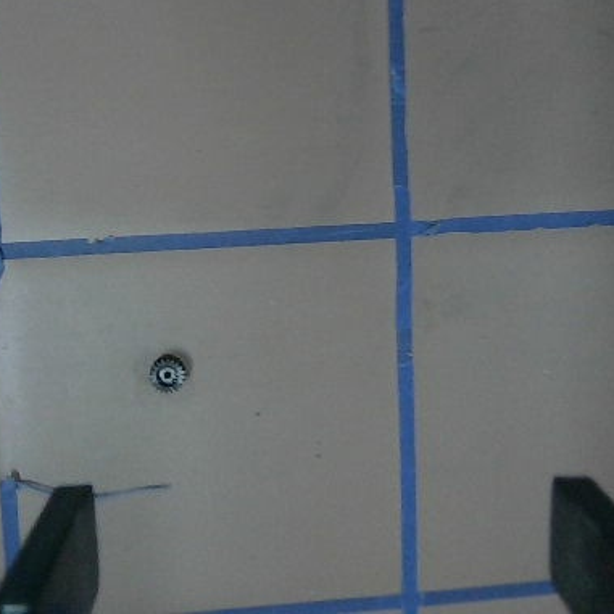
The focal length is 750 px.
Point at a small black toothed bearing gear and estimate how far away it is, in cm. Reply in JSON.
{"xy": [168, 373], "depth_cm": 45.5}
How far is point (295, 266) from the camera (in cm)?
45.9
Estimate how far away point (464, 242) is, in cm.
46.6
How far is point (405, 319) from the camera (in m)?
0.47
